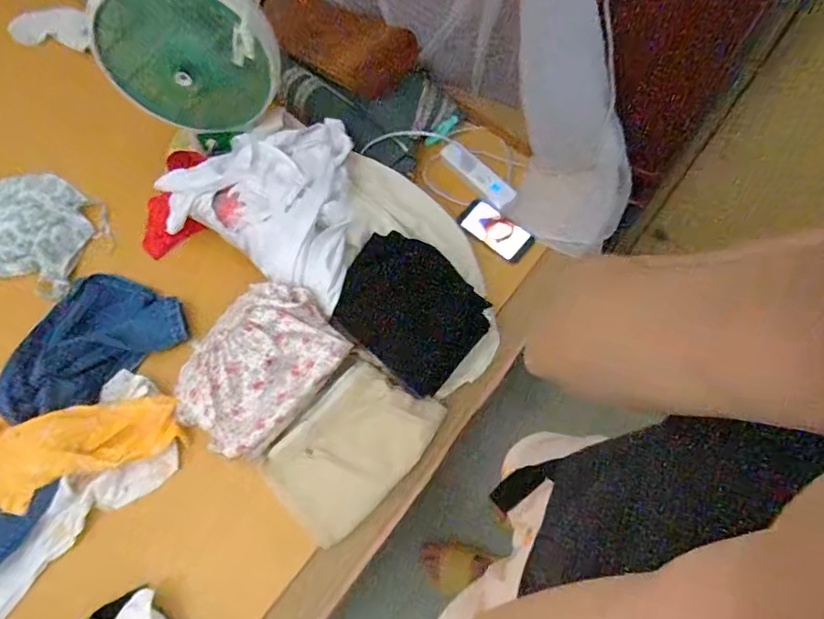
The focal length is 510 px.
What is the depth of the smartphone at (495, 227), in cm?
95.0
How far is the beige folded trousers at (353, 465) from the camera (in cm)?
79.9
